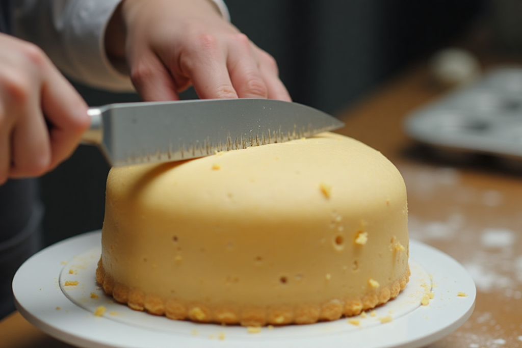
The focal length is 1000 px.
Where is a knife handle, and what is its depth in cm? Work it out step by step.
Pixel: (94, 127)
Opposite edges: (92, 143), (96, 107)
Apparent size = √((96 - 92)² + (143 - 107)²) = 36 px
Actual size ≈ 2.3 cm
Depth = focal length · actual size / apparent size = 1000 · 2.3 / 36 = 63.9 cm
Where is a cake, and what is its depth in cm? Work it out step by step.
Pixel: (258, 234)
Opposite edges: (102, 244), (405, 223)
Apparent size = √((405 - 102)² + (244 - 223)²) = 304 px
Actual size ≈ 20.2 cm
Depth = focal length · actual size / apparent size = 1000 · 20.2 / 304 = 66.4 cm
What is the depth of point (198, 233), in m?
0.652
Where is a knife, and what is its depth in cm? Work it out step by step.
Pixel: (197, 128)
Opposite edges: (82, 138), (341, 122)
Apparent size = √((341 - 82)² + (138 - 122)²) = 259 px
Actual size ≈ 17.8 cm
Depth = focal length · actual size / apparent size = 1000 · 17.8 / 259 = 68.7 cm
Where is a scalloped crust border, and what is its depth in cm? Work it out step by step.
Pixel: (247, 312)
Opposite edges: (104, 289), (393, 297)
Apparent size = √((393 - 104)² + (297 - 289)²) = 289 px
Actual size ≈ 19.3 cm
Depth = focal length · actual size / apparent size = 1000 · 19.3 / 289 = 66.8 cm
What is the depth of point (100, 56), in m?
0.913
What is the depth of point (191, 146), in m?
0.685
